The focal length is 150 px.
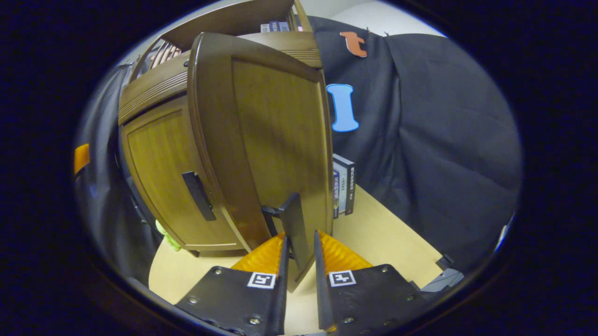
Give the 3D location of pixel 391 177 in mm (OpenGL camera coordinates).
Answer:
(696, -49, -989)

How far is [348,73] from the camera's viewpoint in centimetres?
64.9

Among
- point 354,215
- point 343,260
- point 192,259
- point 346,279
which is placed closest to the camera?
point 346,279

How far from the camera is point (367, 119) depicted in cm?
77.1

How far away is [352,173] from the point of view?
56.4 centimetres

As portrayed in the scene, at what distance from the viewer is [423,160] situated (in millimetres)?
690

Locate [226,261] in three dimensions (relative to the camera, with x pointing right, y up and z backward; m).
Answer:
(-0.258, -0.358, -0.384)

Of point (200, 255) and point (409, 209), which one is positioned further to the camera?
point (409, 209)

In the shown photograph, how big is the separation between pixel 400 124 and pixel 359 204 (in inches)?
26.63

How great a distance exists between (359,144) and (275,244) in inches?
33.16

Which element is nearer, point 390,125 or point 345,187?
point 345,187

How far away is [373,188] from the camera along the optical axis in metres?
0.994

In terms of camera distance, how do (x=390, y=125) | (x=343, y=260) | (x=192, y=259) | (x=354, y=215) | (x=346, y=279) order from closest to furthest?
(x=346, y=279) → (x=343, y=260) → (x=192, y=259) → (x=354, y=215) → (x=390, y=125)

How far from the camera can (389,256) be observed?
36.0 centimetres

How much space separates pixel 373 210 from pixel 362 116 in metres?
0.591

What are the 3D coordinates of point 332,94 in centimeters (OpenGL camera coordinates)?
(17.4, 46.0, -68.2)

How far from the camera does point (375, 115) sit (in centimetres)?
76.1

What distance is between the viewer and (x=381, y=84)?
683mm

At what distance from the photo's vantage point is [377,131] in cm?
79.9

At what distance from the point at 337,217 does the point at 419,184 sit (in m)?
0.640

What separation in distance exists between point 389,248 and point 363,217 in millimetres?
219

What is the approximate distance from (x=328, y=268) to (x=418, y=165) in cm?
99.6

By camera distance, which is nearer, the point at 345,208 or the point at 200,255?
the point at 200,255
